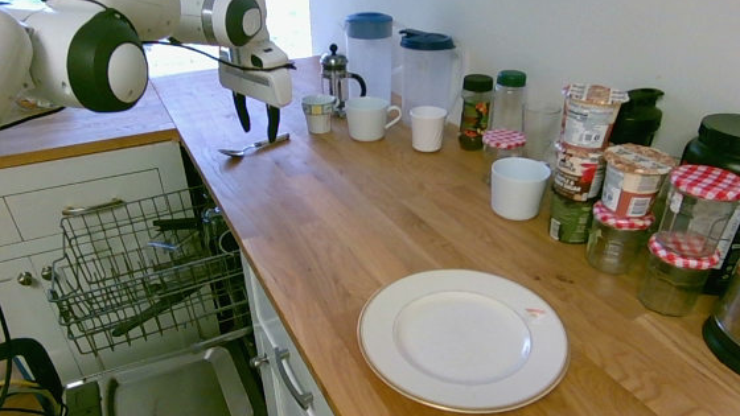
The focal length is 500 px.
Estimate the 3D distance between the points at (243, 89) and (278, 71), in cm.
11.8
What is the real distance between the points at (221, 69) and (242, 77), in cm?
7.2
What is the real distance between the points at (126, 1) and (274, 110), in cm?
45.9
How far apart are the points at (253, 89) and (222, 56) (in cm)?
10.4
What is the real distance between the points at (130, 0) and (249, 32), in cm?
31.1
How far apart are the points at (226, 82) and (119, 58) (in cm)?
57.9
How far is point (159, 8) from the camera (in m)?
0.686
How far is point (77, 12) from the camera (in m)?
0.569
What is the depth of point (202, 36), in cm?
91.3
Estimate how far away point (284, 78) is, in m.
1.027
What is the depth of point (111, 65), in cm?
56.1
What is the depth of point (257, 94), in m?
1.073
